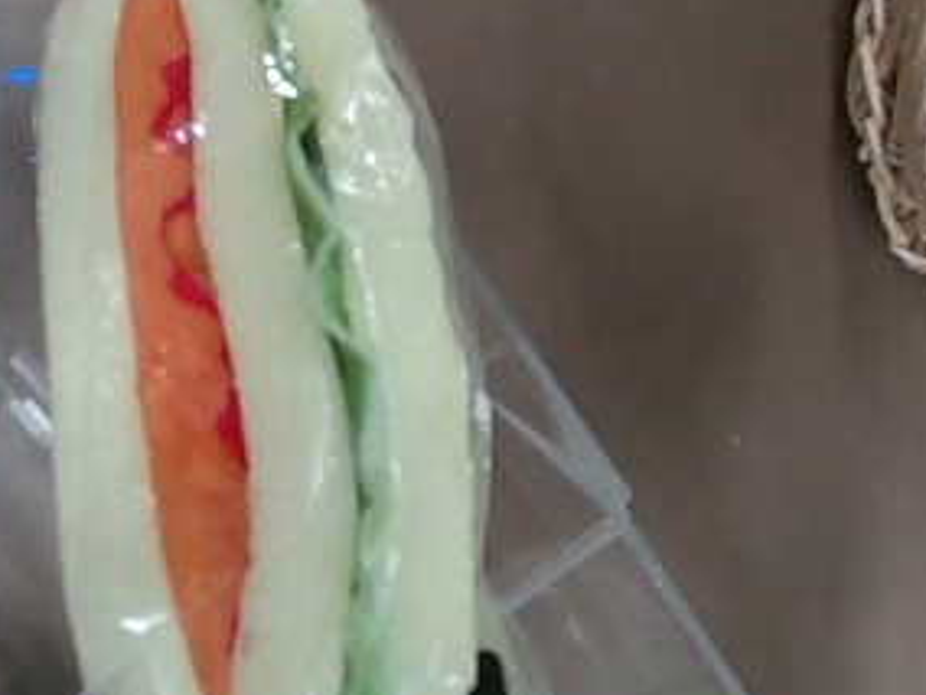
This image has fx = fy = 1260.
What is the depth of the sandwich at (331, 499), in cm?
13.8
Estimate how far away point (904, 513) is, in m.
0.425
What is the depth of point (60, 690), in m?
0.371
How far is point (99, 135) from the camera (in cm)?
15.0
